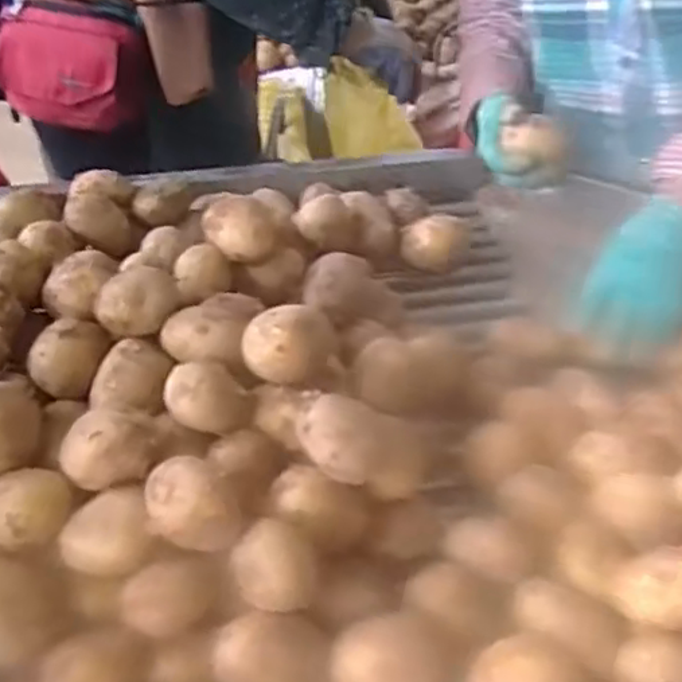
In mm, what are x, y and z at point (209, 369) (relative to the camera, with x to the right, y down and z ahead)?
(-94, 20, 556)

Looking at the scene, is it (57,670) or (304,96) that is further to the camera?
(304,96)

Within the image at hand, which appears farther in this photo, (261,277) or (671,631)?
(261,277)

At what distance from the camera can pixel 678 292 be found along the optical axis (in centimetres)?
74.9

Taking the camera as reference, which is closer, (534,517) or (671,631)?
(671,631)

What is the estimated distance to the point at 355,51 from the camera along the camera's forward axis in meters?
1.03

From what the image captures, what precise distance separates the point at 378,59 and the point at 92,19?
1.189 ft

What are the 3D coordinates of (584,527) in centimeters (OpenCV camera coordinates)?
(17.7, 13.7, 57.9)

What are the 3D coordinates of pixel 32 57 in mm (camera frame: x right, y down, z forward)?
(-371, -341, 948)

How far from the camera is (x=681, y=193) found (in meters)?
0.73

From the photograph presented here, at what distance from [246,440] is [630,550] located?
283 mm

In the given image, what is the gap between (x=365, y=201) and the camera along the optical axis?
887mm

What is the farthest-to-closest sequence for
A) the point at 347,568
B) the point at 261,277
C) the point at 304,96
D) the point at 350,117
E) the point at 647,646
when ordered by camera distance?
1. the point at 304,96
2. the point at 350,117
3. the point at 261,277
4. the point at 347,568
5. the point at 647,646

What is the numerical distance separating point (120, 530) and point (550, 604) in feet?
0.98

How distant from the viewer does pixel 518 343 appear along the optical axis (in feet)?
2.42

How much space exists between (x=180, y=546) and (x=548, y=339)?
0.41 metres

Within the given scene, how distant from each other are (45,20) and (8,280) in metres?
0.46

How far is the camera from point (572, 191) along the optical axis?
3.195 feet

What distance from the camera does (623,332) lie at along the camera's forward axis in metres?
0.75

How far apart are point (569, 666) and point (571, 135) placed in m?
0.64

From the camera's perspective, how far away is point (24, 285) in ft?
2.21

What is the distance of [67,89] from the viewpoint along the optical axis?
0.95m

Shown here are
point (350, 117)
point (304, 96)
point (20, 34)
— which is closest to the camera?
point (20, 34)
